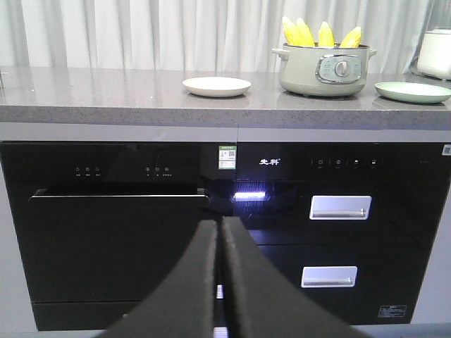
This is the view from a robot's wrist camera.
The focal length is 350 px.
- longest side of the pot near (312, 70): 229 mm
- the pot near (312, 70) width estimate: 124 mm
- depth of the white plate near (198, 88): 940 mm
